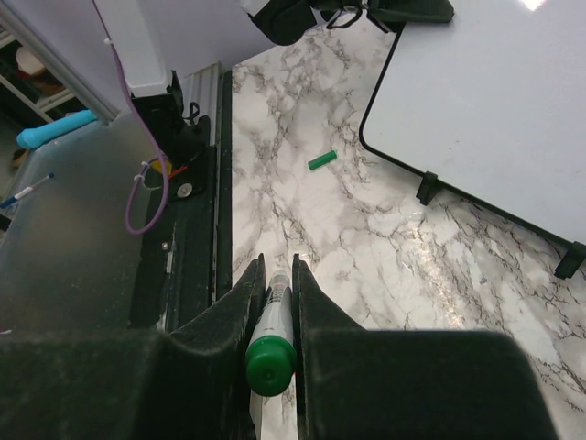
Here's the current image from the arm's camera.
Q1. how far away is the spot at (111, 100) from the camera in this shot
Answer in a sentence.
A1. The spot at (111, 100) appears at a camera distance of 33.1 inches.

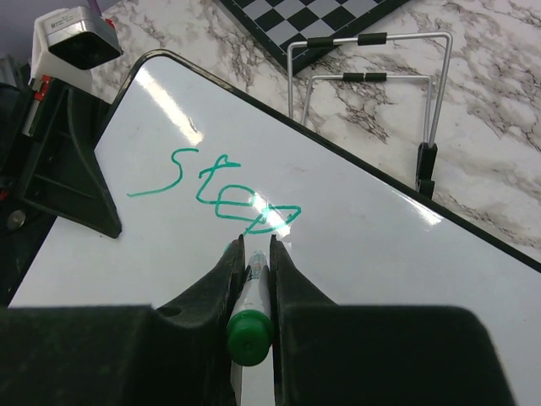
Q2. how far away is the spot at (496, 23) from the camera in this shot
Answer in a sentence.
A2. The spot at (496, 23) appears at a camera distance of 16.6 inches.

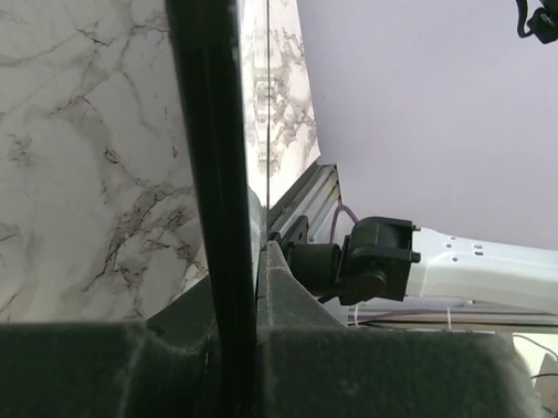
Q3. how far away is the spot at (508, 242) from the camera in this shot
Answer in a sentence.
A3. The spot at (508, 242) appears at a camera distance of 29.0 inches.

